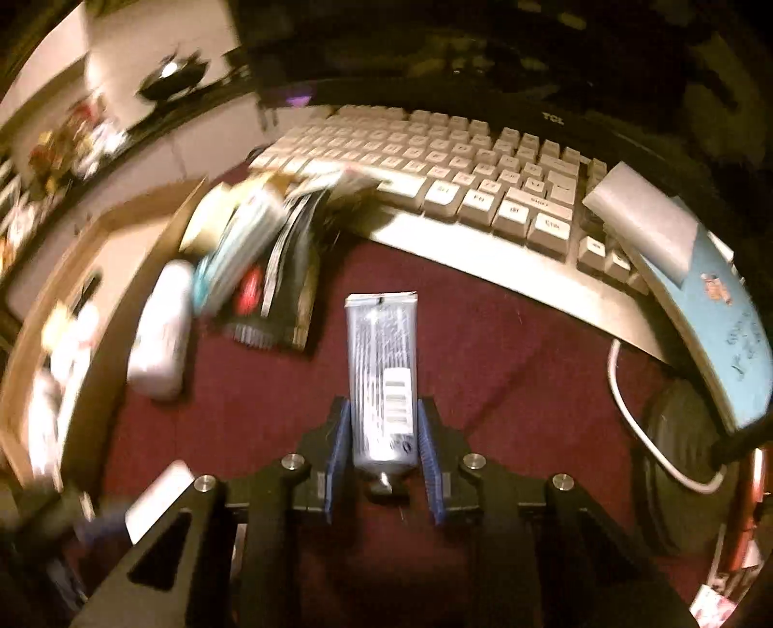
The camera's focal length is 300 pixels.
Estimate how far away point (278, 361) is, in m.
0.148
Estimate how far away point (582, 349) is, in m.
0.138
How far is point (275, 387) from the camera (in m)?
0.139
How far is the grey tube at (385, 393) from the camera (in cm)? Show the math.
Actual size ≈ 2.6 cm
Endpoints: (349, 393), (416, 393)
Size in pixels = 416 − 349 = 67 px
Distance = focal length × actual size ÷ size in pixels = 300 × 2.6 ÷ 67 = 11.6 cm
